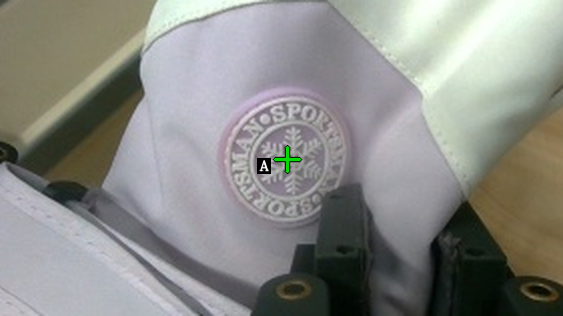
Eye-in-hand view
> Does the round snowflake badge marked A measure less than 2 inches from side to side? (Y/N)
Y
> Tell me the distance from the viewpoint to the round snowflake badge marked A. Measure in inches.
3.6
